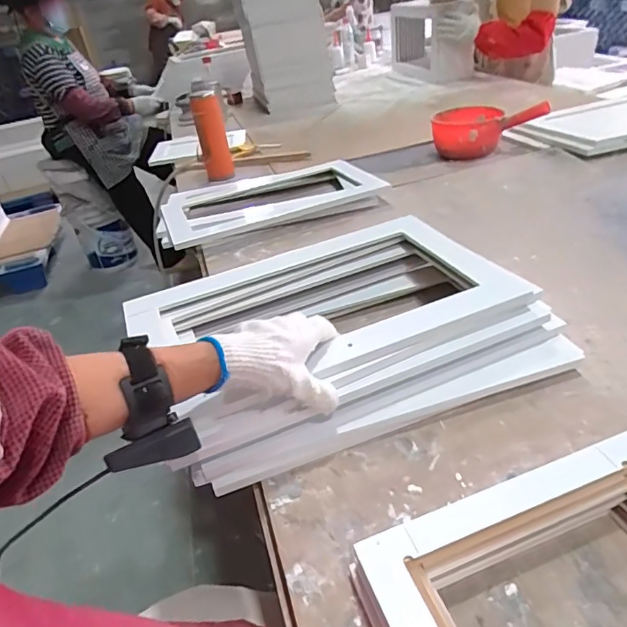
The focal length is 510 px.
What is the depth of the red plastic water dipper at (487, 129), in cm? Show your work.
Edges: (430, 120), (550, 112)
Real size ≈ 28.7 cm
Size in the image = √((550 − 430)² + (120 − 112)²) = 120 px
Depth = focal length × real size / size in the image = 510 × 28.7 / 120 = 122.0 cm
